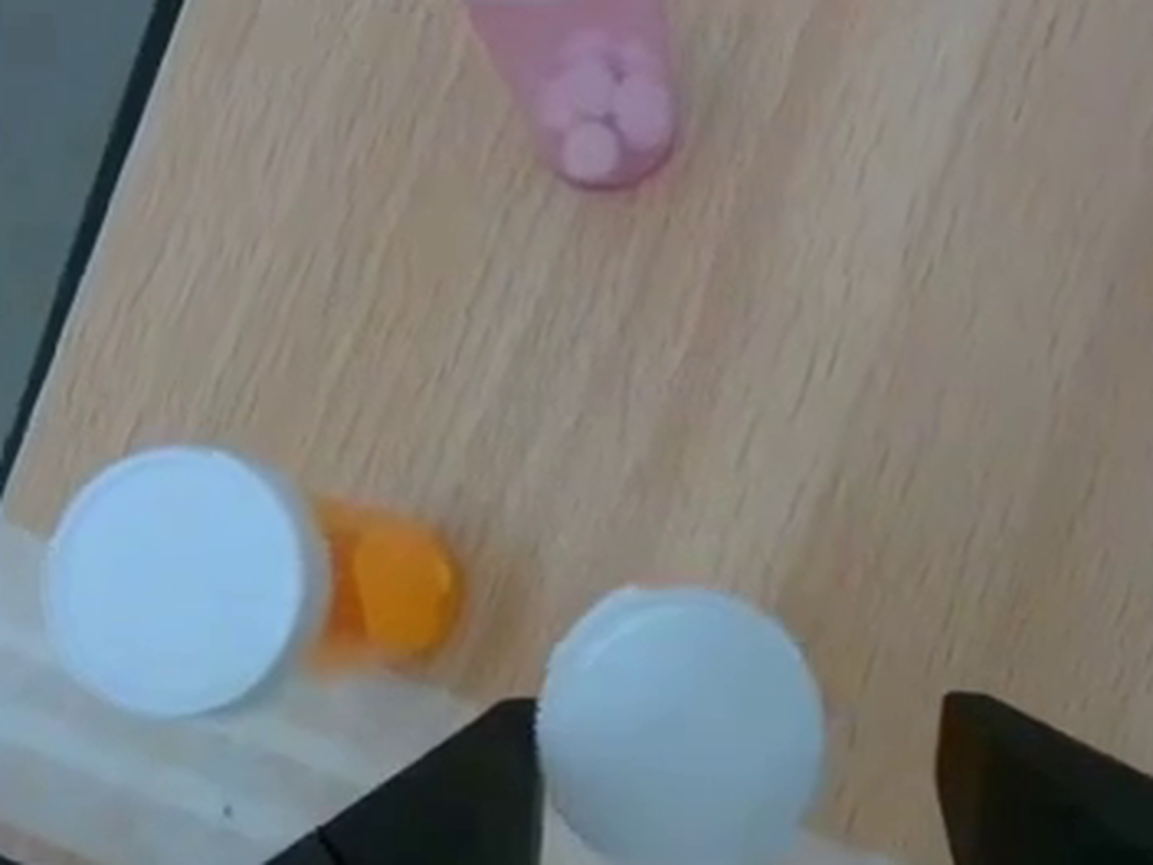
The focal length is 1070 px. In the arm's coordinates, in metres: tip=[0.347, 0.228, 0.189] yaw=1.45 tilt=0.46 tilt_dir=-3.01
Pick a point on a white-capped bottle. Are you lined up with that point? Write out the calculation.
White-capped bottle: at (679, 725)
Where the gripper would land: (741, 745)
Offset right in the picture ~ -0.004 m
Offset up in the picture ~ 0.002 m
Picture right, in the arm's axes = (cos(yaw), sin(yaw)) = (cos(1.45), sin(1.45)) = (0.121, 0.993)
Picture up, in the arm's axes = (-sin(yaw), cos(yaw)) = (-0.993, 0.121)
Move = offset right * picture right + offset up * picture up = -0.004 * (0.121, 0.993) + 0.002 * (-0.993, 0.121) = (-0.002, -0.004) m
Target = tip + move = (0.347, 0.228) + (-0.002, -0.004) = (0.345, 0.224) m
Length of the move = sqrt((-0.002)**2 + (-0.004)**2) = 0.004 m
Lined up (within 0.02 m)? 0.004 < 0.02, so yes
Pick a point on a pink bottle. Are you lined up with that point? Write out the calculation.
Pink bottle: at (587, 57)
Where the gripper would land: (741, 745)
Offset right in the picture ~ -0.018 m
Offset up in the picture ~ 0.081 m
Picture right, in the arm's axes = (cos(yaw), sin(yaw)) = (cos(1.45), sin(1.45)) = (0.121, 0.993)
Picture up, in the arm's axes = (-sin(yaw), cos(yaw)) = (-0.993, 0.121)
Move = offset right * picture right + offset up * picture up = -0.018 * (0.121, 0.993) + 0.081 * (-0.993, 0.121) = (-0.083, -0.008) m
Target = tip + move = (0.347, 0.228) + (-0.083, -0.008) = (0.264, 0.220) m
Length of the move = sqrt((-0.083)**2 + (-0.008)**2) = 0.083 m
Lined up (within 0.02 m)? 0.083 >= 0.02, so no
